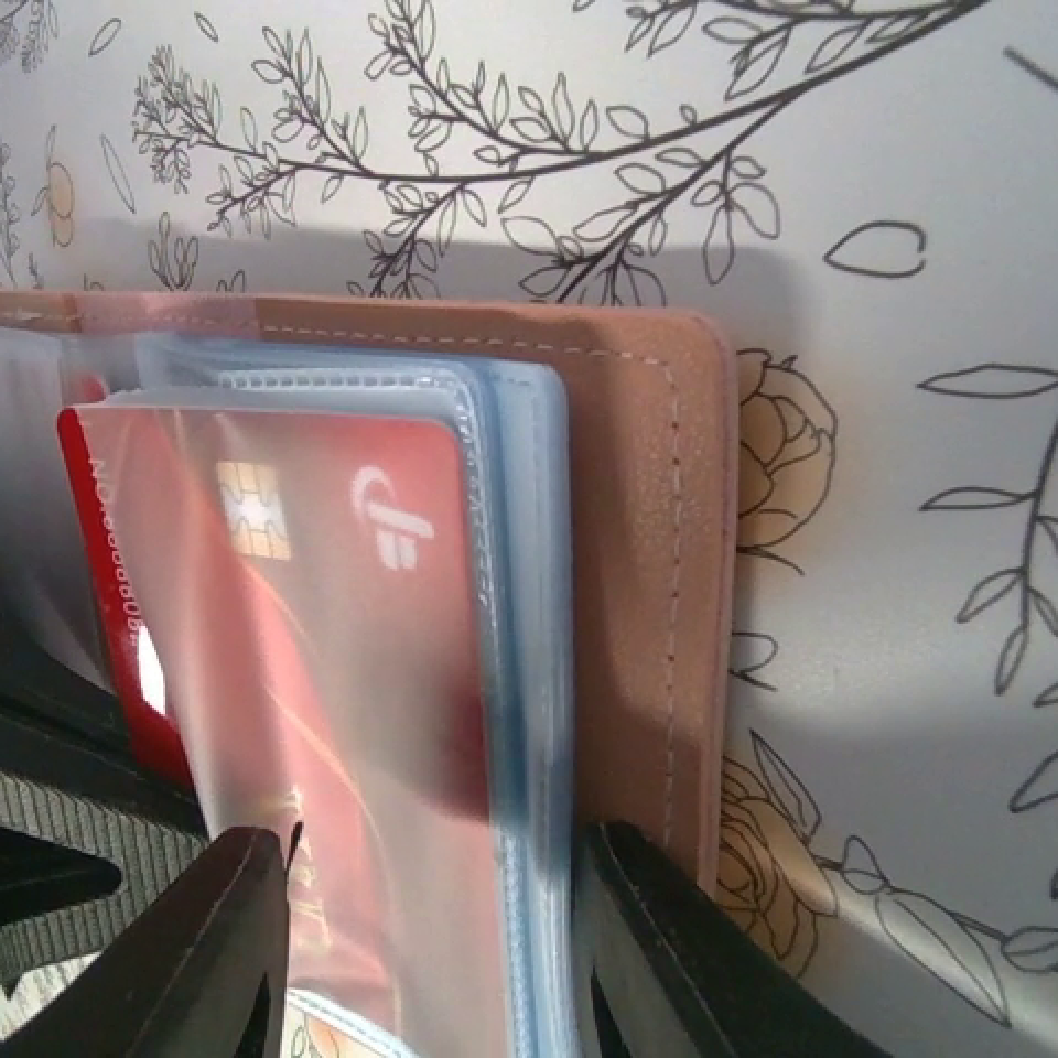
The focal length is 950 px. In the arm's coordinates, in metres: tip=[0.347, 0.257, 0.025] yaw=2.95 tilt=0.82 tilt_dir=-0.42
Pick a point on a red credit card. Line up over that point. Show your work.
Red credit card: at (285, 512)
Spot straight below the gripper: (479, 852)
Error right in the picture ≈ -0.025 m
Error up in the picture ≈ 0.034 m
Picture right, in the arm's axes = (cos(yaw), sin(yaw)) = (cos(2.95), sin(2.95)) = (-0.982, 0.190)
Picture up, in the arm's axes = (-sin(yaw), cos(yaw)) = (-0.190, -0.982)
Move = error right × picture right + error up × picture up = -0.025 × (-0.982, 0.190) + 0.034 × (-0.190, -0.982) = (0.018, -0.038) m
Goal = tip + move = (0.347, 0.257) + (0.018, -0.038) = (0.365, 0.219) m
Distance to move = √(0.018² + (-0.038)²) = 0.042 m
Lined up already (within 0.02 m)? 0.042 ≥ 0.02, so no
